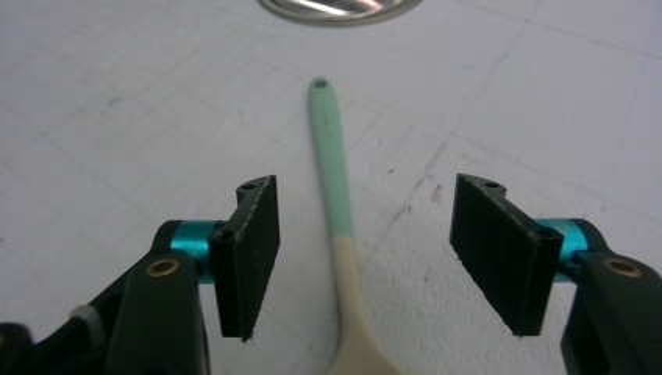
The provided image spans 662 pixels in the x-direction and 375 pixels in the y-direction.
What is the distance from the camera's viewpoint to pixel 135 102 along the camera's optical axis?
0.208m

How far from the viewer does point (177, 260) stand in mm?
67

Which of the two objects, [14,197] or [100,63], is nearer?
[14,197]

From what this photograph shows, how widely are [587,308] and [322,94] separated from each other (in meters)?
0.171

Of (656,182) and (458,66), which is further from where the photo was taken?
(458,66)

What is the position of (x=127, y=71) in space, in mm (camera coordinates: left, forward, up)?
(137, 226, 78)

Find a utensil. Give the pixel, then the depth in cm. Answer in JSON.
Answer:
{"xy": [333, 157], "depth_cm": 17.7}

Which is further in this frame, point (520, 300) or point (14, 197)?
point (14, 197)

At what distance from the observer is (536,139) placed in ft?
0.585

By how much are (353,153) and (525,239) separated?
11.7cm

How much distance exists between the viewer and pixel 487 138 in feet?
0.591

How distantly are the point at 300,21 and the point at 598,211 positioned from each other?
217 millimetres

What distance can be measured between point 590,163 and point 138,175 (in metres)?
0.232

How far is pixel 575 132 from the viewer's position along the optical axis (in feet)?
0.591

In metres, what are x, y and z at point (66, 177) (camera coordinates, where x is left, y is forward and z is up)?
(0.141, 0.179, 0.005)

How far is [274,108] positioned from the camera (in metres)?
0.199

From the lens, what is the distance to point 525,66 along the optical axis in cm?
21.1

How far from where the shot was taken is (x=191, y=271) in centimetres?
6.4
